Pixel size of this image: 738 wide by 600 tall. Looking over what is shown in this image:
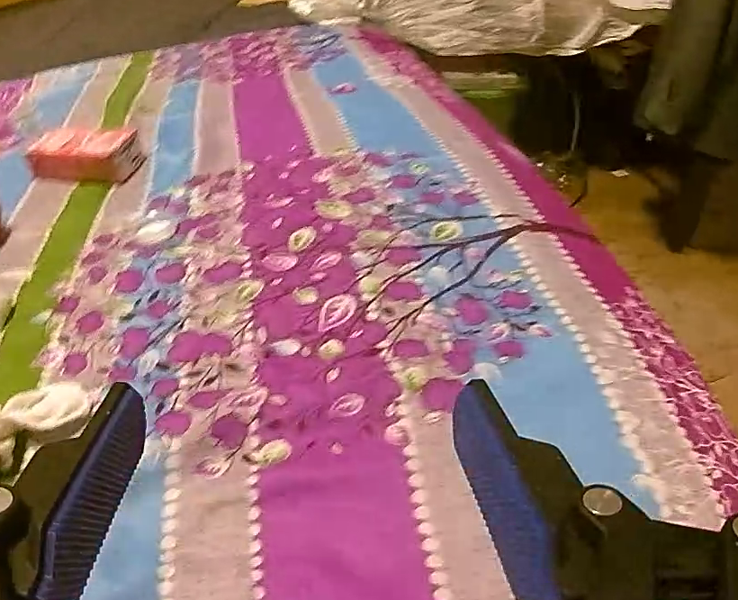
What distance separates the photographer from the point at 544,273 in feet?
1.235

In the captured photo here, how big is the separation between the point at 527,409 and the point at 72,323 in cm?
29.4

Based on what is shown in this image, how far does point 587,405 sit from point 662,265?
114.3cm

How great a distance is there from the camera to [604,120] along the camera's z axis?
1.408 metres

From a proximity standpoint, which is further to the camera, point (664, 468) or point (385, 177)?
point (385, 177)

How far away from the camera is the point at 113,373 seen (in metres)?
0.310

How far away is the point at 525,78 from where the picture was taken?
123.9cm

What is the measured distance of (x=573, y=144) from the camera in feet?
4.648

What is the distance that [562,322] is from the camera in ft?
1.111

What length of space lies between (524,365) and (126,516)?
229 millimetres

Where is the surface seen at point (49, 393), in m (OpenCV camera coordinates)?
(-0.185, 0.059, 0.283)

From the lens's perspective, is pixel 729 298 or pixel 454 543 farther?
pixel 729 298

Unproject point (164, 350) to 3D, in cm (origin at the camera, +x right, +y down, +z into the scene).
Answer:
(-12.5, 3.3, 32.5)

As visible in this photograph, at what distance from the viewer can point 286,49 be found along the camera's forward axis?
2.745 feet

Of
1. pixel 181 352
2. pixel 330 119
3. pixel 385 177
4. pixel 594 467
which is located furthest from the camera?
pixel 330 119

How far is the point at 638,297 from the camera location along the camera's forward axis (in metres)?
0.375

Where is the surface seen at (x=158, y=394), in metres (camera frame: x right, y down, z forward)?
(-0.118, 0.056, 0.297)

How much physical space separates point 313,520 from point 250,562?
0.036 m

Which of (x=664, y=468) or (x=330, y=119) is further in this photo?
(x=330, y=119)

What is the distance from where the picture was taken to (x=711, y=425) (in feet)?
0.923

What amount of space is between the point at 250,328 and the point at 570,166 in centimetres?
134.7

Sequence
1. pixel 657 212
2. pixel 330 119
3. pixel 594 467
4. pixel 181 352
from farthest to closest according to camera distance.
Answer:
1. pixel 657 212
2. pixel 330 119
3. pixel 181 352
4. pixel 594 467

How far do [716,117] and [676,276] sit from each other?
412 millimetres
